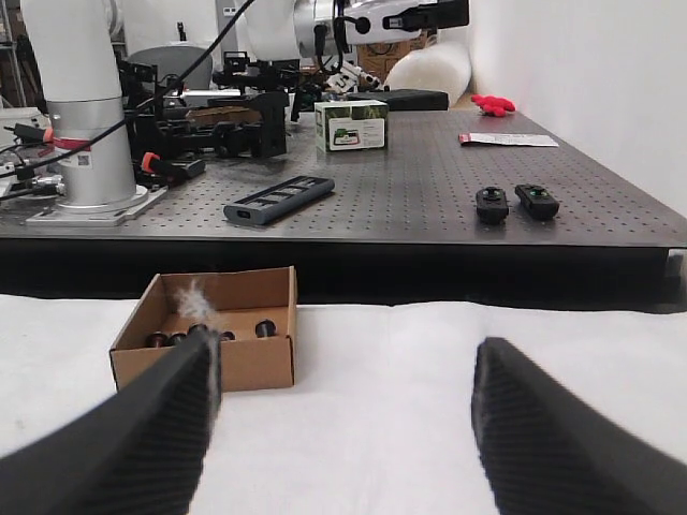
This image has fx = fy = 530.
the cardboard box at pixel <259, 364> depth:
44cm
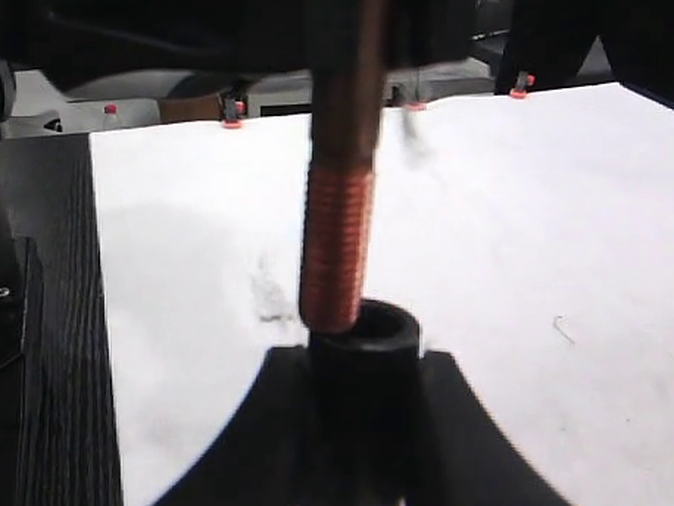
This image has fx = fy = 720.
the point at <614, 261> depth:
49cm
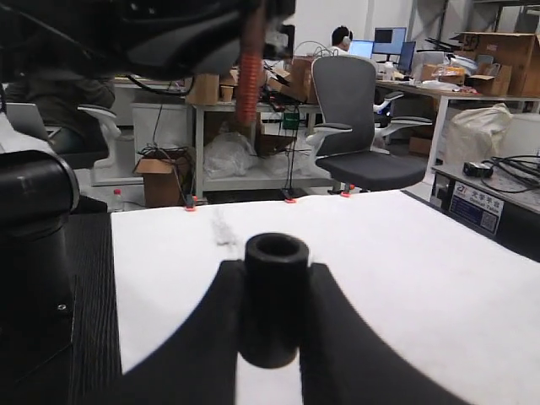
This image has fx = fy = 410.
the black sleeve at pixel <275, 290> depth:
11cm
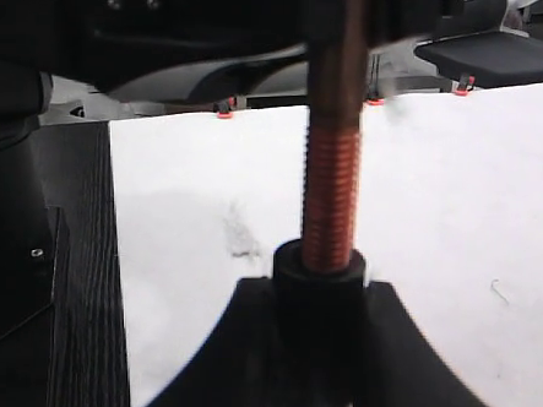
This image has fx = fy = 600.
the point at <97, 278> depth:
43cm
